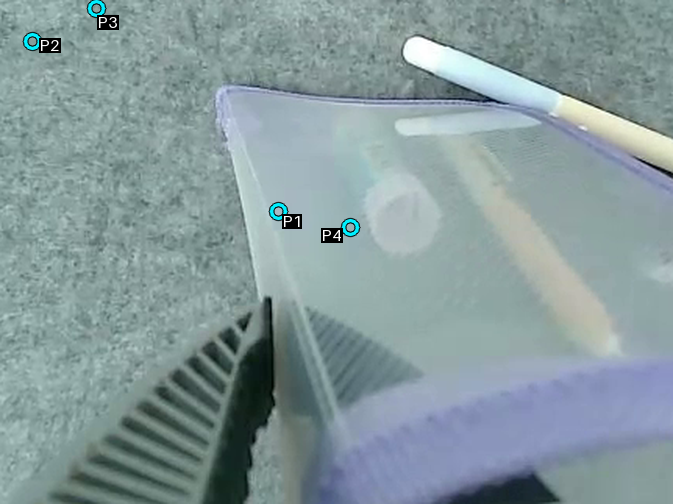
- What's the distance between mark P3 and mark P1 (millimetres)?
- Straight line: 144 mm.
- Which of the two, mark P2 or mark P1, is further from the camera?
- That would be mark P2.
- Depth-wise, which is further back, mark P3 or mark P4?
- Mark P3 is more distant.
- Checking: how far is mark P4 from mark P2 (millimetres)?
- approx 165 mm
